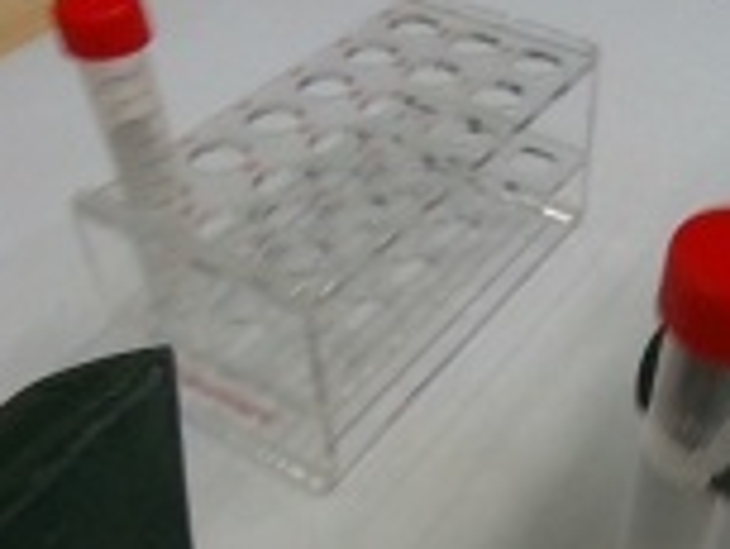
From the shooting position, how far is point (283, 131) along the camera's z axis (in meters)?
0.318

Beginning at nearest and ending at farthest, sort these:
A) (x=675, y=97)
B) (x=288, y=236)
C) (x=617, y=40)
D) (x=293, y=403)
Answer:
(x=288, y=236) → (x=293, y=403) → (x=675, y=97) → (x=617, y=40)

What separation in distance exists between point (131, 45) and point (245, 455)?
121 mm

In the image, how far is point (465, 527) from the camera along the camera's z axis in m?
0.286

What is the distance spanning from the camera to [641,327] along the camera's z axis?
13.51 inches

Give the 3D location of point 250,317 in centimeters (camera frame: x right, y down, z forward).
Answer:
(-3.0, 1.2, 29.6)

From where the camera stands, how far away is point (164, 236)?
0.281 m

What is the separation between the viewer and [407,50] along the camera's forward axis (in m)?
0.352

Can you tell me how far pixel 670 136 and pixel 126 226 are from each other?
0.243 meters

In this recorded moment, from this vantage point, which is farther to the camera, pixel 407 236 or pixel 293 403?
pixel 293 403

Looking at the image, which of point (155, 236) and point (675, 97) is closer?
point (155, 236)

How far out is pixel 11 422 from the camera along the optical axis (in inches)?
3.30

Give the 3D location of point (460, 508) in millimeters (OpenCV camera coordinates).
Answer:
(27, 67, 292)

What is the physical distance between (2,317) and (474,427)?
0.166 meters

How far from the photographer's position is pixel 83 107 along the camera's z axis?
1.553 ft

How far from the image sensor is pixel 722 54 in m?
0.480

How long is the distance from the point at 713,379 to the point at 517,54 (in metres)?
0.237

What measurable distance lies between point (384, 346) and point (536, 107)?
90 millimetres

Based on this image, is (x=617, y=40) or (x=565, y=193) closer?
(x=565, y=193)

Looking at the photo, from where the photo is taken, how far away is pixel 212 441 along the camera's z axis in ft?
1.049

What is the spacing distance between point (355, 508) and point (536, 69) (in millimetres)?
156

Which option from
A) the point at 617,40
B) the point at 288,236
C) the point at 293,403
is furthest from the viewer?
the point at 617,40

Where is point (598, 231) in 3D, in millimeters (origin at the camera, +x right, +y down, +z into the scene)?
(88, -16, 385)
